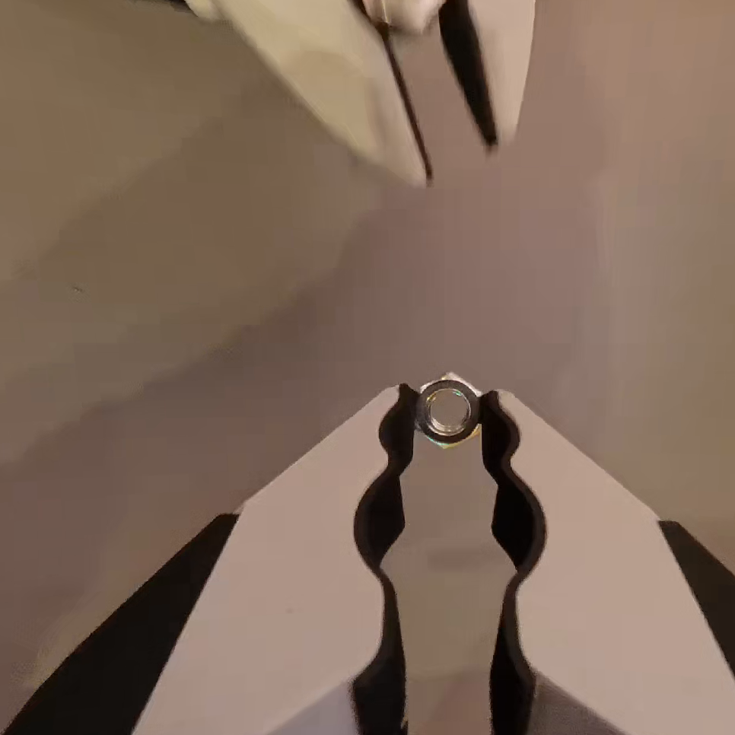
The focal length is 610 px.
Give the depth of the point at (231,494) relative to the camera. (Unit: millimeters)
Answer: 229 mm
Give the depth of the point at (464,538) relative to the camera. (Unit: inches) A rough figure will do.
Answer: 9 in
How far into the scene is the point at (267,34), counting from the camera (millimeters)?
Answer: 127 mm
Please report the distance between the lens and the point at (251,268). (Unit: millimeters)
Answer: 242 mm
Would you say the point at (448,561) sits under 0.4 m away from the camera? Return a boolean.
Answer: true
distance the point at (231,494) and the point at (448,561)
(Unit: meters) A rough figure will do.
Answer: 0.08 m
